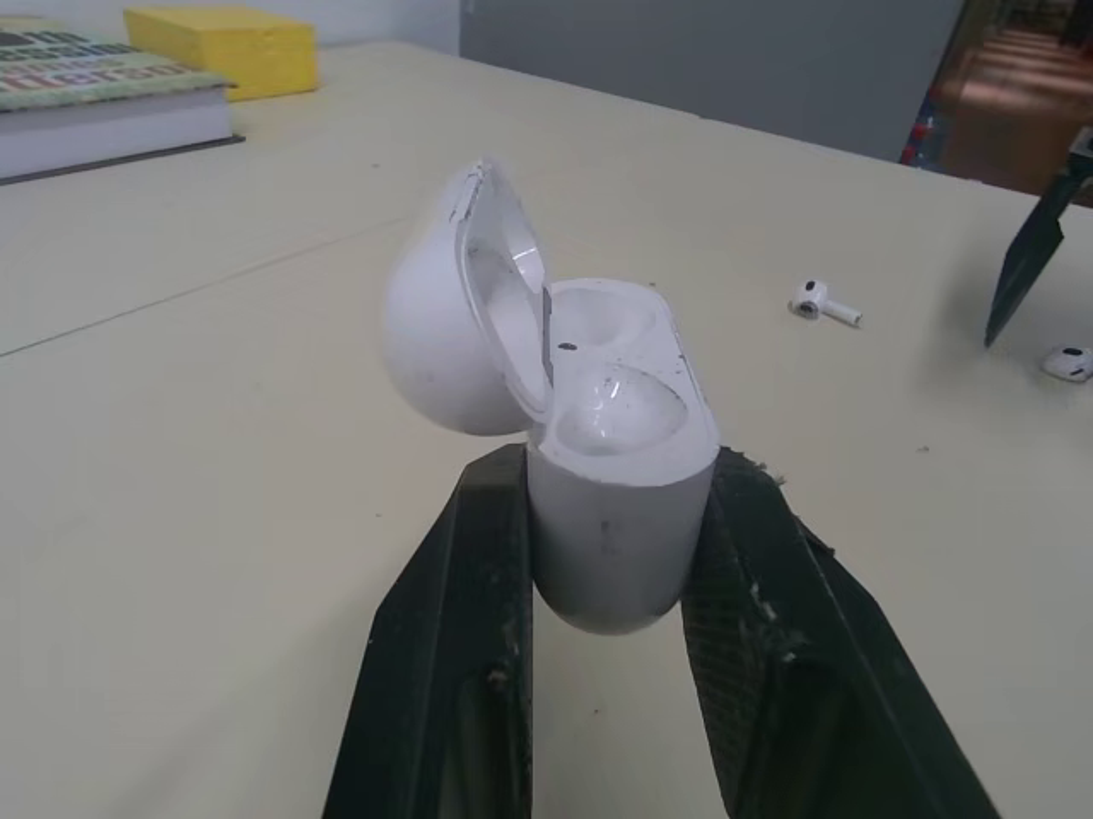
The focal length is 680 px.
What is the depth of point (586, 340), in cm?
8.4
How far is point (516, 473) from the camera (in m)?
0.079
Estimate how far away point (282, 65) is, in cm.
52.5
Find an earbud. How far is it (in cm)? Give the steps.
Pixel: (810, 302)
Edges: (797, 292), (859, 323)
Span in the image = √((859 − 797)² + (323 − 292)²) = 69 px
Real span ≈ 3.0 cm
Distance = focal length × real span / span in the image = 680 × 3.0 / 69 = 29.6 cm
